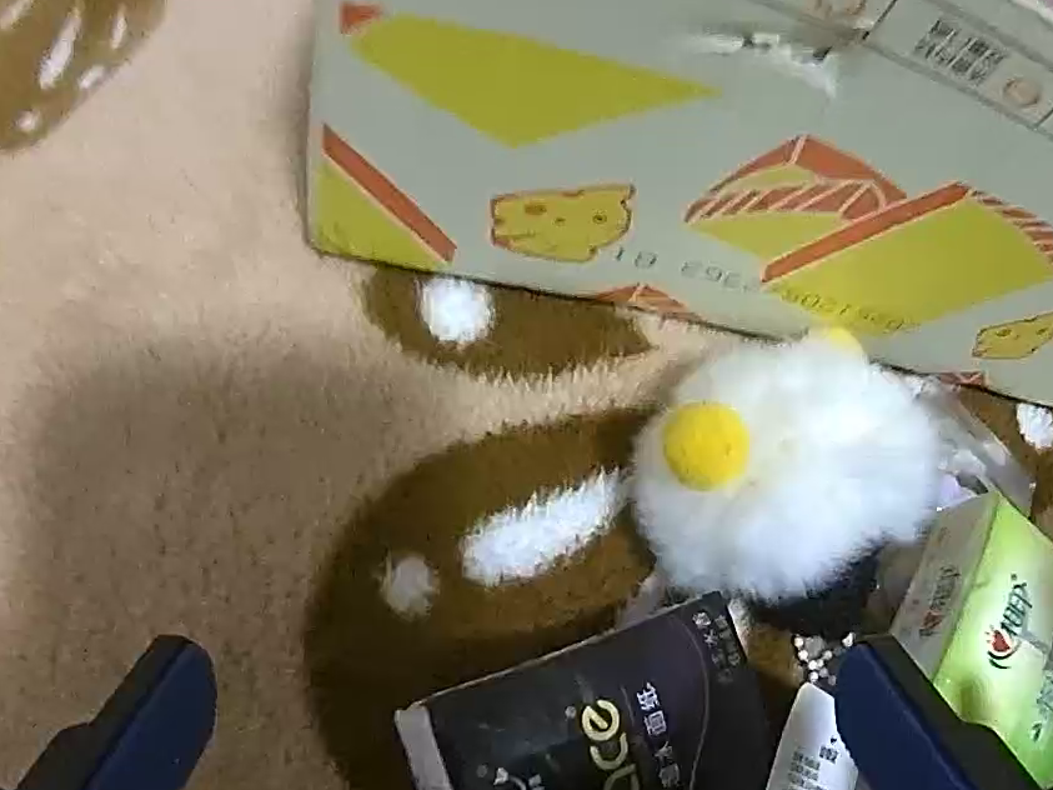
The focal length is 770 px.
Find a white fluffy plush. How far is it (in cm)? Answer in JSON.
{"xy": [788, 473], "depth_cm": 12.9}
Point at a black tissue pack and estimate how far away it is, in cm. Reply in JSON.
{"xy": [601, 773], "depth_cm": 11.9}
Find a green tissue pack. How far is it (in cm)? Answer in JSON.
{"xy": [1026, 635], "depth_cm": 13.4}
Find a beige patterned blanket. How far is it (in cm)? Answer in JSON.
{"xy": [39, 423], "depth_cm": 14.0}
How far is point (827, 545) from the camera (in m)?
0.131
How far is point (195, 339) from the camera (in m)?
0.154
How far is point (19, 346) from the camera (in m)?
0.144
